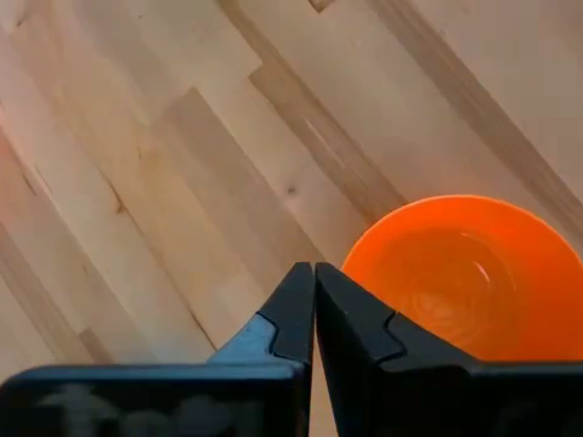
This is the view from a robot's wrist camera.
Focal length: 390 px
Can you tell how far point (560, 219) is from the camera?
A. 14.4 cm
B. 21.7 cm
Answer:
B.
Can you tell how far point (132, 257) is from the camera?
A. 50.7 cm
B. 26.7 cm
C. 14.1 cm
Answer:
B.
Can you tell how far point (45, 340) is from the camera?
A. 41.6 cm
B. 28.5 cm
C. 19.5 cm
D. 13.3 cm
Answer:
B.
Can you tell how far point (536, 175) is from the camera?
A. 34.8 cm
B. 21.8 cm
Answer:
B.
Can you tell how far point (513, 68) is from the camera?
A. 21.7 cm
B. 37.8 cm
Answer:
A.
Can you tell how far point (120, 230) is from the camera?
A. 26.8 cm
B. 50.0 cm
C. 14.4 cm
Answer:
A.
